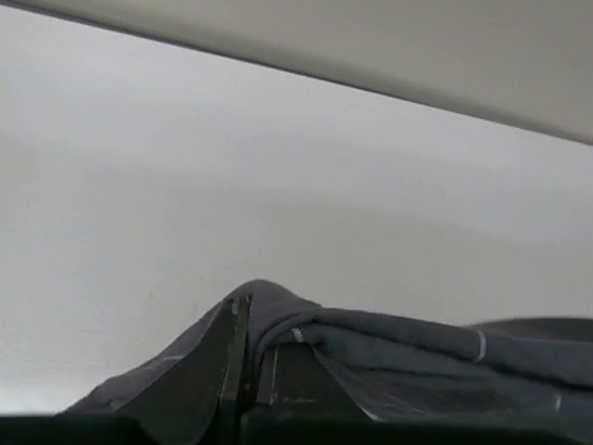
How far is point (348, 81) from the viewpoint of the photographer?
748mm

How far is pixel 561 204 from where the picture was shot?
2.517 feet

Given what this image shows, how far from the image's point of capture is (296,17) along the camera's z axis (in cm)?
65.1

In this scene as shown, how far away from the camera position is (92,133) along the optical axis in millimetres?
614

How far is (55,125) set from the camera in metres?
0.606

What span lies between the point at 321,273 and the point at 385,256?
0.080 m

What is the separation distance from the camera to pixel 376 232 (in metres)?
0.665

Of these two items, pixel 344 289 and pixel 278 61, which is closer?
pixel 344 289

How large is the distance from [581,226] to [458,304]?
231 millimetres

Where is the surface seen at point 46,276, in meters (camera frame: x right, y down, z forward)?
(-0.235, 0.051, 0.541)

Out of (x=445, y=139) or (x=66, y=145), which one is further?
(x=445, y=139)

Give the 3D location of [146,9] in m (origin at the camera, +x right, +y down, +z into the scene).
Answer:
(-0.167, -0.235, 0.654)

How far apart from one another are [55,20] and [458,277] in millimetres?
541

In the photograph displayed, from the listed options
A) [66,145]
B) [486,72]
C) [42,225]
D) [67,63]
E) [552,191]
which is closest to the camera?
[42,225]

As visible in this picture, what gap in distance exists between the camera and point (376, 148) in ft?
2.345

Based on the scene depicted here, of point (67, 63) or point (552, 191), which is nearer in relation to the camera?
point (67, 63)

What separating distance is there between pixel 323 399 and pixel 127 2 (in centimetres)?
65.1

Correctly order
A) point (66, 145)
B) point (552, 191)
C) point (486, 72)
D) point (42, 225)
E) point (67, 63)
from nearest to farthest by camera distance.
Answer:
point (42, 225), point (66, 145), point (67, 63), point (486, 72), point (552, 191)

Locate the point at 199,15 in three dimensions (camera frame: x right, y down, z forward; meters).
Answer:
(-0.108, -0.229, 0.658)

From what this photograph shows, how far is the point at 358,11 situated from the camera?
638 mm

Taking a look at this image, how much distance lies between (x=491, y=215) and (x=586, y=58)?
204mm

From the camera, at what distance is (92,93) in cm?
63.4

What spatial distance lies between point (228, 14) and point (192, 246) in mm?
262
